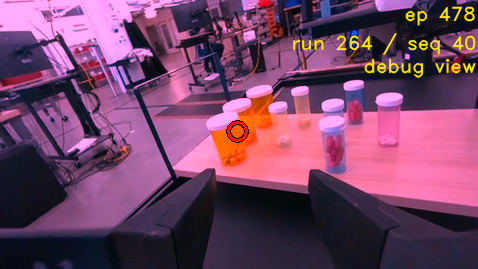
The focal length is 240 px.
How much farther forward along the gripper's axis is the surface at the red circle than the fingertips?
228 millimeters.
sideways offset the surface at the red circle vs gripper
16 millimeters to the left.
